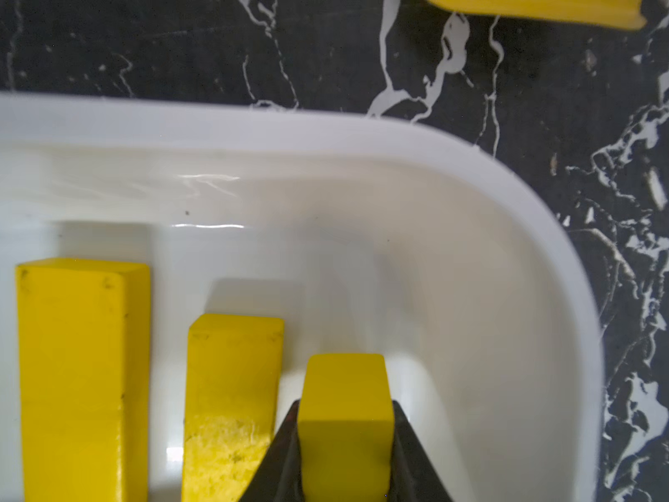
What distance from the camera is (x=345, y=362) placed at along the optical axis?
0.090m

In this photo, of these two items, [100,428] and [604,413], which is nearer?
[100,428]

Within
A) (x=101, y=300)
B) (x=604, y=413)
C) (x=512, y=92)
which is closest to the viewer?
(x=101, y=300)

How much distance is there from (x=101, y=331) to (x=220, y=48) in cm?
9.4

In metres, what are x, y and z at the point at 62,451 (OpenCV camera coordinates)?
(-0.084, 0.058, 0.090)

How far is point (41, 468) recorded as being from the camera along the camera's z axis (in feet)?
0.295

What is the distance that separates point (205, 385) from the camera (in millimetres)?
94

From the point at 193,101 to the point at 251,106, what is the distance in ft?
0.065

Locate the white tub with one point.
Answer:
(458,147)

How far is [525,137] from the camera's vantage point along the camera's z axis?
0.116 m

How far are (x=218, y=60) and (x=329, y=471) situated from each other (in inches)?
4.95

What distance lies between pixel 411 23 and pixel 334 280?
3.78 inches

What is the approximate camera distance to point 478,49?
0.110 metres

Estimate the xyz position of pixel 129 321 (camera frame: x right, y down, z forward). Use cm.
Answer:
(-6.4, 2.0, 9.1)

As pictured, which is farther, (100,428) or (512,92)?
(512,92)

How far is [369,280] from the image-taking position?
0.111m

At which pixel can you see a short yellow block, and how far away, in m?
(346, 378), 0.085 m

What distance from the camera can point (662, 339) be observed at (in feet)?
0.441

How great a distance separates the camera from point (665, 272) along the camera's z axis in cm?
13.1
